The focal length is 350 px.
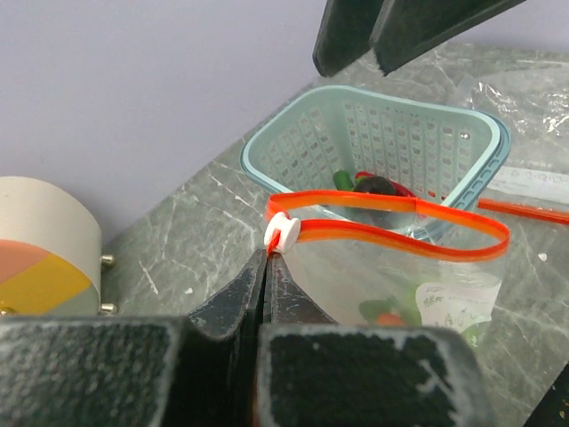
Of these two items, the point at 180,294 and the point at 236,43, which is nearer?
the point at 180,294

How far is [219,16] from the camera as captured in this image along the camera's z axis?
0.67m

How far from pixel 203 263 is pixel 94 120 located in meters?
0.33

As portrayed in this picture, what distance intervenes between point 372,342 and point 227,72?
0.78m

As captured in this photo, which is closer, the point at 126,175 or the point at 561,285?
the point at 561,285

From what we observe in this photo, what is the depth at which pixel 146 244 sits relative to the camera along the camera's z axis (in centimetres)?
69.4

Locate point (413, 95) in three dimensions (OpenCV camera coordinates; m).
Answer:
(0.265, -0.245, 0.706)

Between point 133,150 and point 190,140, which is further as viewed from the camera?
point 190,140

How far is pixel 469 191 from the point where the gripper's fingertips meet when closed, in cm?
23.2

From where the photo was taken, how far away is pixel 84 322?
0.04 metres

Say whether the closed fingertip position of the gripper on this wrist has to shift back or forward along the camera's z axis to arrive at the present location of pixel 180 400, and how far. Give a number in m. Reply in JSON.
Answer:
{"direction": "back", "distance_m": 0.104}

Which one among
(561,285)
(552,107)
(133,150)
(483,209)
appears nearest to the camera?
(561,285)

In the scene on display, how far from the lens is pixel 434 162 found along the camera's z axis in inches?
17.91

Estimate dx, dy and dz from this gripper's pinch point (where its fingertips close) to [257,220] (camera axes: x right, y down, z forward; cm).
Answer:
(-4.8, -1.1, 47.9)

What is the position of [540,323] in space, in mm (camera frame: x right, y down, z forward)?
(278, 116, 372)

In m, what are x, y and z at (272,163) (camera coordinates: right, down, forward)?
(-0.016, -0.073, 0.487)

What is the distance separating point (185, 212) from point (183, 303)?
219mm

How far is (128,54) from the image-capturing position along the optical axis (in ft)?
2.00

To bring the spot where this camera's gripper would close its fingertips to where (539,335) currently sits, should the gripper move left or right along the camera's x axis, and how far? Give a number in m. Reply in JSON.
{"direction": "right", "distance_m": 0.270}

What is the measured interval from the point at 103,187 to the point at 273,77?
0.44 metres

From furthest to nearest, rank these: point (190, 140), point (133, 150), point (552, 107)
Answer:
point (190, 140)
point (133, 150)
point (552, 107)

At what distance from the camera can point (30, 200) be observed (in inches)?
20.41

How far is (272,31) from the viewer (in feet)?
2.48

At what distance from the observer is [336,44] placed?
0.16 metres

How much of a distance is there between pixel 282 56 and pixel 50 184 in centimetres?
54.6

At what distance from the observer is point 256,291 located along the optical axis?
0.11 m

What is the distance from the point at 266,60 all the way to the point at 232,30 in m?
0.10
